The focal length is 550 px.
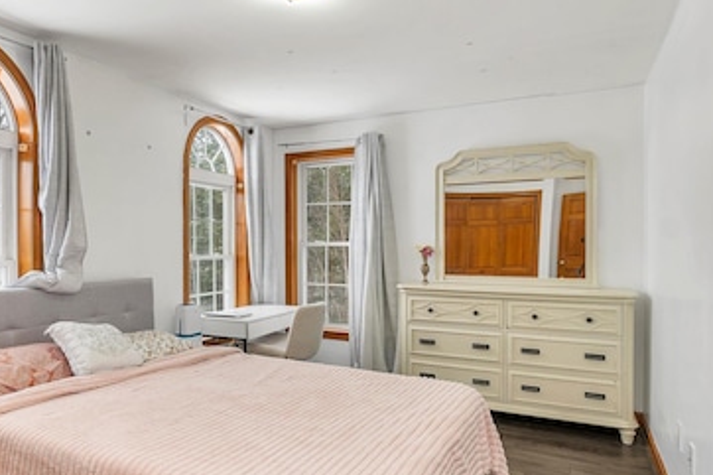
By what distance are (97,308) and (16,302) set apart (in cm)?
57

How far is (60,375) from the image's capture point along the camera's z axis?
2.55 m

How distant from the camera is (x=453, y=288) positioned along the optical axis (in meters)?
4.51

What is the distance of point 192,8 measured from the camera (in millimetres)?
2814

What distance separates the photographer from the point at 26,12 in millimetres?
2721

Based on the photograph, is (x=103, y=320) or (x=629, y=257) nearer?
(x=103, y=320)

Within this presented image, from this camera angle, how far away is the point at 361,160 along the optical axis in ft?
16.7

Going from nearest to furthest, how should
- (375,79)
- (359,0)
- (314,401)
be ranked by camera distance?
(314,401) < (359,0) < (375,79)

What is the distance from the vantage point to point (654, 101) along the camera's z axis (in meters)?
3.95

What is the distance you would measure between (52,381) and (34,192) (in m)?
1.17

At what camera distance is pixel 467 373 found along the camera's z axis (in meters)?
4.45

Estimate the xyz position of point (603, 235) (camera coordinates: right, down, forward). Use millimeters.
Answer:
(1850, 9, 4630)

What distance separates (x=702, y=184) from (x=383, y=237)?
2.85m

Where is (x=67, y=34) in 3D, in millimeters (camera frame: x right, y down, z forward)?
(-1657, -1157, 3026)

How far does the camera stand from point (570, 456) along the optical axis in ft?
12.1

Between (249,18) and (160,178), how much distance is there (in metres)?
1.56

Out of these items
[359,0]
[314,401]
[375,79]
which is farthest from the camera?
[375,79]

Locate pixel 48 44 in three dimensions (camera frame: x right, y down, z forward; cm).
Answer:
(-177, -111, 301)

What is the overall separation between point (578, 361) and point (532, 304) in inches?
19.5

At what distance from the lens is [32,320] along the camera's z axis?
2.79m

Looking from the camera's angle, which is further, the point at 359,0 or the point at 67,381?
the point at 359,0

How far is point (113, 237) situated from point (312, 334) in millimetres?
1641

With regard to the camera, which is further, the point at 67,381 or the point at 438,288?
the point at 438,288
